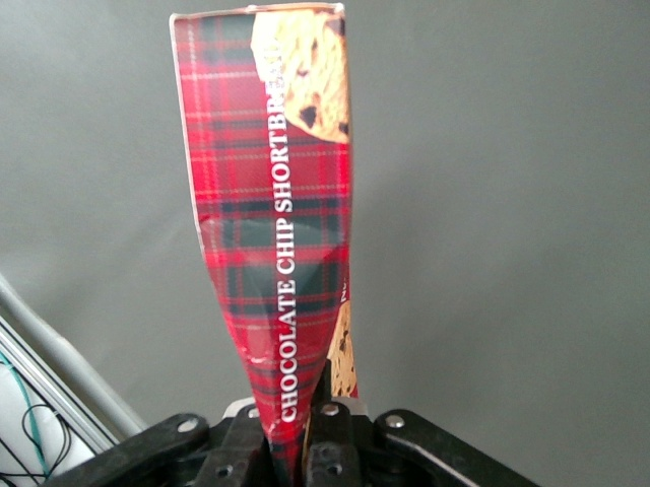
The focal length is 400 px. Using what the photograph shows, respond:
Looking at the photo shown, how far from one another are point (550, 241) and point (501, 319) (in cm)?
8.4

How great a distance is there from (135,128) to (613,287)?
0.464m

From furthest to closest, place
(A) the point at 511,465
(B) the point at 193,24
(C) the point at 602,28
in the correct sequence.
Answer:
1. (A) the point at 511,465
2. (C) the point at 602,28
3. (B) the point at 193,24

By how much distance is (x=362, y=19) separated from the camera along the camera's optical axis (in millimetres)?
342

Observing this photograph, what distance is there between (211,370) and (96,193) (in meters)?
0.199

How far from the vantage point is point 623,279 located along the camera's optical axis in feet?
1.186

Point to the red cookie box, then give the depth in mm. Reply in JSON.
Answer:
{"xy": [274, 232], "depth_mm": 80}

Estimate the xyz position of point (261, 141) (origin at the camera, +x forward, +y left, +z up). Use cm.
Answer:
(7.7, 1.3, 2.1)

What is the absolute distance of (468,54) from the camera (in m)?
0.343

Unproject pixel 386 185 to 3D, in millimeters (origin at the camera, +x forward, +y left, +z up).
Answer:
(357, -53, 58)

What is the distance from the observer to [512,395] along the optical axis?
37.5cm

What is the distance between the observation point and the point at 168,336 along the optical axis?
1.234 ft

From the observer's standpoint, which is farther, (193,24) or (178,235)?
(178,235)

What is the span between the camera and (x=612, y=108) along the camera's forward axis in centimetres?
34.6

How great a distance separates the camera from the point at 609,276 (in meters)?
0.362

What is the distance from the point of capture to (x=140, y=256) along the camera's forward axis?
0.369m

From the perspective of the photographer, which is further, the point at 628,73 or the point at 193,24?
the point at 628,73

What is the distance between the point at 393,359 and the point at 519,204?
0.604 ft
